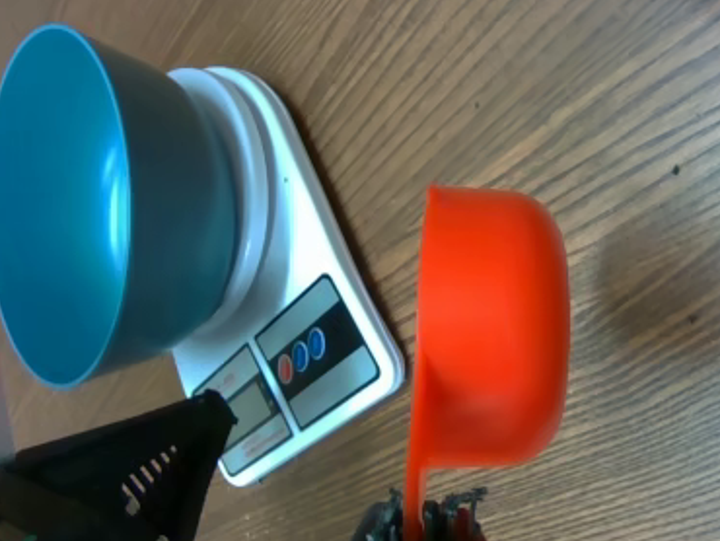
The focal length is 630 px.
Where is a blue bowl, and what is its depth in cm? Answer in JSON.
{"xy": [102, 191], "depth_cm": 36.9}
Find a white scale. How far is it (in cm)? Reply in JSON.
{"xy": [296, 355], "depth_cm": 31.5}
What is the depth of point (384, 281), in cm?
30.4
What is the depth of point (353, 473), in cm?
32.1
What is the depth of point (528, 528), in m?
0.259
